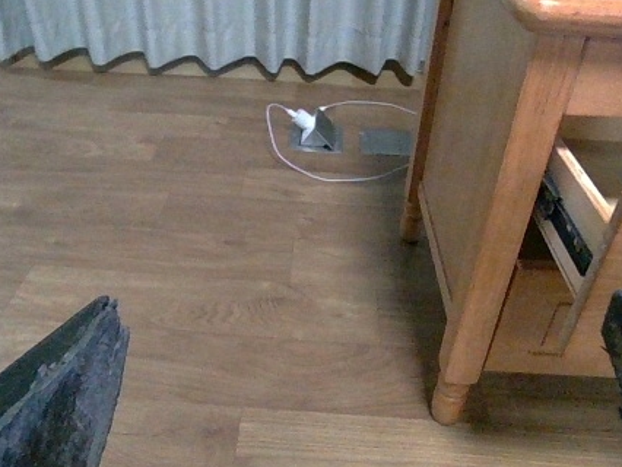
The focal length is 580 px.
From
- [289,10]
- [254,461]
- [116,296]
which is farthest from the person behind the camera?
[289,10]

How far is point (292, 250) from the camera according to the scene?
978mm

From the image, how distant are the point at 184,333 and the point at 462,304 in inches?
15.90

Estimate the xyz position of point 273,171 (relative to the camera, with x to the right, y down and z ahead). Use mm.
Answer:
(-75, -126, 1176)

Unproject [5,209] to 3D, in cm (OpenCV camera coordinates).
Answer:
(-54.4, -4.3, 102.0)

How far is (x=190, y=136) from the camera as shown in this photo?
4.172 ft

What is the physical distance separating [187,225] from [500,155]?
656 millimetres

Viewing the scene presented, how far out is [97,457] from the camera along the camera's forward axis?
0.09 meters

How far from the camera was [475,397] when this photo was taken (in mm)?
748

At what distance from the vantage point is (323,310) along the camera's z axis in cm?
86.8

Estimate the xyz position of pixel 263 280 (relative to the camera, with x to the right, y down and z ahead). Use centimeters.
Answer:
(-7.4, 7.3, 91.5)

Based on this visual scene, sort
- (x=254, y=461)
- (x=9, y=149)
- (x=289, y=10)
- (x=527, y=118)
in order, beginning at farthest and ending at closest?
(x=289, y=10), (x=9, y=149), (x=254, y=461), (x=527, y=118)

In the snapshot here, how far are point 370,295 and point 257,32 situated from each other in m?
0.90

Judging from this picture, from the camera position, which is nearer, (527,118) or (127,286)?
(527,118)

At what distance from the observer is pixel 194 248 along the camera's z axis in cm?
96.8

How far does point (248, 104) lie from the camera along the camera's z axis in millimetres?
1421

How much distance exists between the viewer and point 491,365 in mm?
637

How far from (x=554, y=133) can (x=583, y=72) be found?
0.171ft

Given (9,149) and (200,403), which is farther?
(9,149)

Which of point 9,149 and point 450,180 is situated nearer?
point 450,180

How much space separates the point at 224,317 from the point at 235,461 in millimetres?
232

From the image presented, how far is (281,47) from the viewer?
4.990 feet

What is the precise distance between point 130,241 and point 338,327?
0.38 meters
